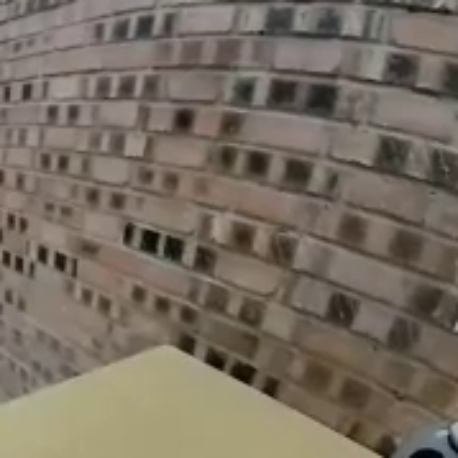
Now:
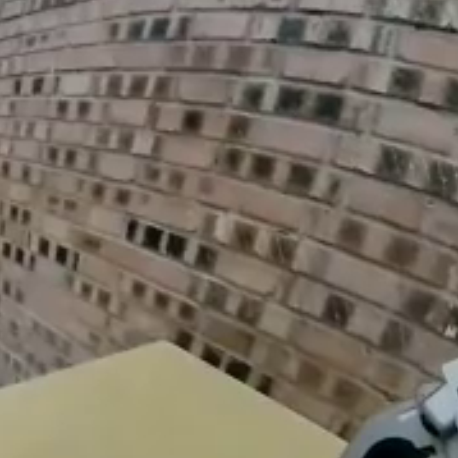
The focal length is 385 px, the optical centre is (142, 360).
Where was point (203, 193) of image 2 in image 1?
[198, 193]
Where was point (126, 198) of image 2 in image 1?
[121, 201]
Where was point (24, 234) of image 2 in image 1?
[22, 241]
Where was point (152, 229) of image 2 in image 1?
[148, 232]
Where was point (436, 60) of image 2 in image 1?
[431, 43]
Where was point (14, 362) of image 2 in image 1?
[20, 369]
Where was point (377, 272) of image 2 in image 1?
[381, 268]
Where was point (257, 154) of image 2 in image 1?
[251, 151]
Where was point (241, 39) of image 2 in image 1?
[228, 33]
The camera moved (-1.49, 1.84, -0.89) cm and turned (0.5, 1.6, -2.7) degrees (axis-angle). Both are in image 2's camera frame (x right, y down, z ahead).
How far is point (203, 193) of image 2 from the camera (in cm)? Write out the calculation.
In image 1: (198, 193)
Lens distortion: too large to triangulate
Depth by eye ~ 68.3 cm
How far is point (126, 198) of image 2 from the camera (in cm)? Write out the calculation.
In image 1: (121, 201)
Lens distortion: too large to triangulate
Depth by eye ~ 80.0 cm
